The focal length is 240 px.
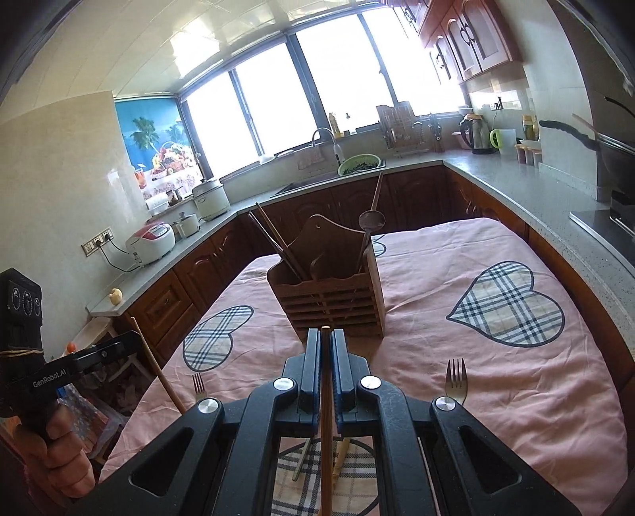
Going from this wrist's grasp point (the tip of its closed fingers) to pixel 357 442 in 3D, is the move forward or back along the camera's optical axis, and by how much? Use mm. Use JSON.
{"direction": "forward", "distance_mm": 96}

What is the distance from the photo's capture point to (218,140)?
2130 mm

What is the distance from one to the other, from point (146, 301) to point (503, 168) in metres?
1.708

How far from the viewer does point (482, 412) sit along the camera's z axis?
194 millimetres

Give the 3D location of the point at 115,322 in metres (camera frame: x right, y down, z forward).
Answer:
(-0.979, 0.237, 0.830)

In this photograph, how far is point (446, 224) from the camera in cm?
60.6

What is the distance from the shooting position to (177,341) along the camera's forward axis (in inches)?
42.42

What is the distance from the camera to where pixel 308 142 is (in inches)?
78.57

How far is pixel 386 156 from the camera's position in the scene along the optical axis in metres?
1.673

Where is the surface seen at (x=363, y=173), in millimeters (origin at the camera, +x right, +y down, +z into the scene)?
(243, -586, 1357)

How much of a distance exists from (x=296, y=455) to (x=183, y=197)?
88.88 inches

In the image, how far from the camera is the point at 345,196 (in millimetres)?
1461

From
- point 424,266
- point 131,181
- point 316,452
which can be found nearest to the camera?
point 316,452

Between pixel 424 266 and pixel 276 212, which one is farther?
pixel 276 212

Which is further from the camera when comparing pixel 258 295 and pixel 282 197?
pixel 282 197

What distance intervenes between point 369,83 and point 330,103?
39.2 cm

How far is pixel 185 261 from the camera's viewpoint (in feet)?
3.956

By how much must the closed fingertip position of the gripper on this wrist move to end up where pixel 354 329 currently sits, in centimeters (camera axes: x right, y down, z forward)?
(4.7, 5.0, 23.6)

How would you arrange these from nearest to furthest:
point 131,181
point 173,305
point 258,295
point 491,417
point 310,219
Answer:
1. point 491,417
2. point 310,219
3. point 258,295
4. point 173,305
5. point 131,181

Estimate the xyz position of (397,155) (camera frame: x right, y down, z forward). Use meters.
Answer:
(0.550, -0.855, 1.589)

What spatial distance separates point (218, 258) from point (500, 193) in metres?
1.507

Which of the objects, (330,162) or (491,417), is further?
(330,162)

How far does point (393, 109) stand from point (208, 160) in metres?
1.955

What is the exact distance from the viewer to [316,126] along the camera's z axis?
1.904 metres

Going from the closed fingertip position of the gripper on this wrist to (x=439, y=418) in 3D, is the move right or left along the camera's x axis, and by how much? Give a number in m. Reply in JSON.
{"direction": "right", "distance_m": 0.035}

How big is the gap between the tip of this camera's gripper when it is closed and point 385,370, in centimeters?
21.5

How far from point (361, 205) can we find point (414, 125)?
28.68 inches
